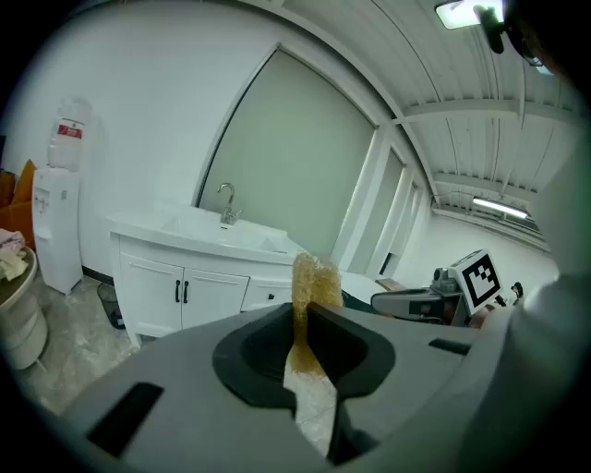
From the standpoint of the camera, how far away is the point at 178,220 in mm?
671

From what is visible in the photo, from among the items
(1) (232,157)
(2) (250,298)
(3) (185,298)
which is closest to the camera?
(3) (185,298)

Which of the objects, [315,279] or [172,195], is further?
[172,195]

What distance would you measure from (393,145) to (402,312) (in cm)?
261.3

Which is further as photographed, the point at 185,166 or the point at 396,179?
the point at 396,179

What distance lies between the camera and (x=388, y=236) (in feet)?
7.164

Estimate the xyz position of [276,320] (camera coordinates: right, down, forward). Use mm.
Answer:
(-13, 54, 81)

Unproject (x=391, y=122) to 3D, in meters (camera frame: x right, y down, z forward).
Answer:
(1.343, -1.606, 1.415)

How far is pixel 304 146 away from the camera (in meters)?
1.208

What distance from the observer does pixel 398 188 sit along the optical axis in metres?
2.131

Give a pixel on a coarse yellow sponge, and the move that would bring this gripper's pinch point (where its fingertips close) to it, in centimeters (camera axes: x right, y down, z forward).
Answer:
[313,275], offset (0.5, -2.1, 0.0)

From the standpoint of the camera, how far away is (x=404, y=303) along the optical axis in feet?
0.493

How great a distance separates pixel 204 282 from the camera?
52.6 centimetres

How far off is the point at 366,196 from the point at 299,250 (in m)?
1.203

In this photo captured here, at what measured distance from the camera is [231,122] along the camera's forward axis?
86.1cm

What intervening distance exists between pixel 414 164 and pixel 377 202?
1.195 m

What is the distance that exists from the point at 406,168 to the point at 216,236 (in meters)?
3.076

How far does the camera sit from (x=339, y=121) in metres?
1.290
